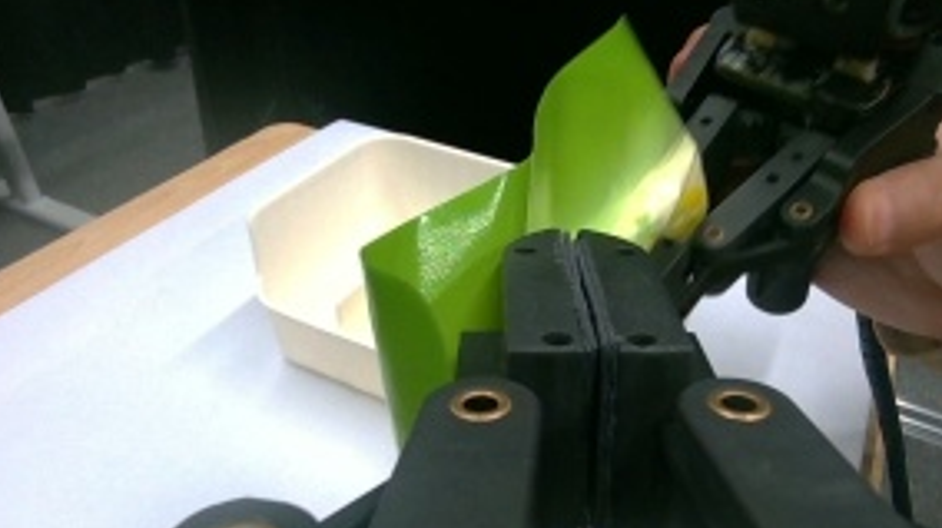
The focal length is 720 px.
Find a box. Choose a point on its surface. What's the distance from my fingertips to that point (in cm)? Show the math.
Where the fingertips would meet: at (556, 294), depth ≈ 10.8 cm
Box: at (393, 174), depth ≈ 47.0 cm
Ahead = object depth - fingertip depth = 47.0 - 10.8 = 36.2 cm
Right of the fingertips ≈ -9.1 cm
Down from the fingertips ≈ -9.4 cm
Total distance = √(ahead² + right² + down²) = √(36.2² + (-9.1)² + (-9.4)²) = 38.5 cm
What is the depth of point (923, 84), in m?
0.18
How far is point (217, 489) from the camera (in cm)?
35.6
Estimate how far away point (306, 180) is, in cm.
42.0
